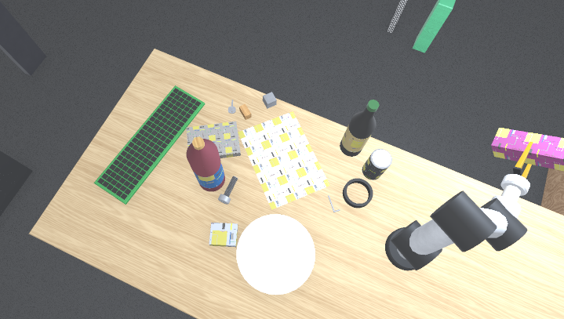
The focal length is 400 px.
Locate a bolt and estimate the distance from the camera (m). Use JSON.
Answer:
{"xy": [228, 191], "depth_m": 1.283}

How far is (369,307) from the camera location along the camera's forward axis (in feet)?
3.959

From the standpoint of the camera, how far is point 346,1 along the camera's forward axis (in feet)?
8.969

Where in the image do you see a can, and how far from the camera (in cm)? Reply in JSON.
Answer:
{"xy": [376, 164], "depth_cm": 123.6}

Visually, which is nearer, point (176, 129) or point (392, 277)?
point (392, 277)

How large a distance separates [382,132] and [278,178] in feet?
4.093

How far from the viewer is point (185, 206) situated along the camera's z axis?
128.5cm

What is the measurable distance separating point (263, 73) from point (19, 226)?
1618mm

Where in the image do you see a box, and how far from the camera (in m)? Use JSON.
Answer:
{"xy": [223, 234], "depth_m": 1.232}

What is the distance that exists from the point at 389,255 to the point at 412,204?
19.6cm

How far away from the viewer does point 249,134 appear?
4.539 ft

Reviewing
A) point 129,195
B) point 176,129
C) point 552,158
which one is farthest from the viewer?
point 176,129

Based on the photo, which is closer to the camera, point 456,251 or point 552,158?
point 552,158

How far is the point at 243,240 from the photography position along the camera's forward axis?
124.1 centimetres

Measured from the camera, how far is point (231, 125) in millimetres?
1363

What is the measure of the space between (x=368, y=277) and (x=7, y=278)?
1.845m

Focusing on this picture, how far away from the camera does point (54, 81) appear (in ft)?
7.918

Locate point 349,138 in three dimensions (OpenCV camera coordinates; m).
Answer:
(0.211, -0.067, 1.266)

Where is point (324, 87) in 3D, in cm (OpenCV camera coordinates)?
(26.1, -44.7, 248.8)

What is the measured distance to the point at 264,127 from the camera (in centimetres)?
139.6
